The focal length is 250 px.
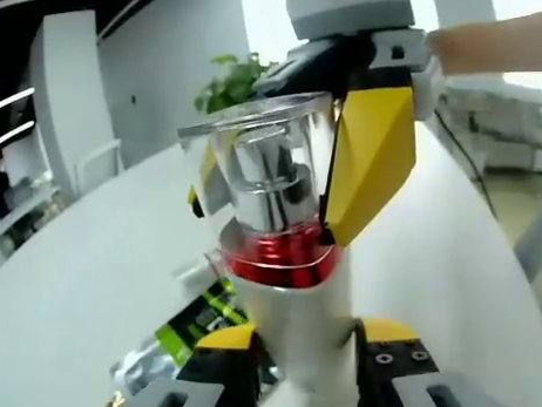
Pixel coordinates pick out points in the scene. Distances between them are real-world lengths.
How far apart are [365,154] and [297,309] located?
0.168ft

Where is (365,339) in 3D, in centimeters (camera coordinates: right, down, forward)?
(3.5, 5.3, 8.2)

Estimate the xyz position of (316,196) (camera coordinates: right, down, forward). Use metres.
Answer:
(0.012, -0.002, 0.068)

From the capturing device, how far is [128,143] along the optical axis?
308.6 cm

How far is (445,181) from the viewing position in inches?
13.07

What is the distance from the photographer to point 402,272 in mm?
203

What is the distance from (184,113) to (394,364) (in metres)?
3.011

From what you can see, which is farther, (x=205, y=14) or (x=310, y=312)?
(x=205, y=14)

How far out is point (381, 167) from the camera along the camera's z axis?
63 millimetres

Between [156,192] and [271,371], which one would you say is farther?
[156,192]

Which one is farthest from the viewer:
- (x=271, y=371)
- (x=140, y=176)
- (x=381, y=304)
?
(x=140, y=176)

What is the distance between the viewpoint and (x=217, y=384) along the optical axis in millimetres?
61

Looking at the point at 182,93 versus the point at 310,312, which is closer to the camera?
the point at 310,312

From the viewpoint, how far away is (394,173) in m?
0.067

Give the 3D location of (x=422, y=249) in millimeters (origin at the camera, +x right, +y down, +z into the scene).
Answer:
(155, 48, 221)

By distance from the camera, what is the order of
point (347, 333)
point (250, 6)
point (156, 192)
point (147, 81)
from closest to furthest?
point (347, 333) → point (156, 192) → point (250, 6) → point (147, 81)

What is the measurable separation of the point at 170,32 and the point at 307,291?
3.195m

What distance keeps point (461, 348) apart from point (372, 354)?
120 mm

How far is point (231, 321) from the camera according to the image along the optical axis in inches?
7.68

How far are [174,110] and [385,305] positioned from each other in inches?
119.84

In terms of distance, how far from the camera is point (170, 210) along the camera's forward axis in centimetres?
45.9

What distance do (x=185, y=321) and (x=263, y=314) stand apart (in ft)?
0.531

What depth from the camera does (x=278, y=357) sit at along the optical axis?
9.5cm
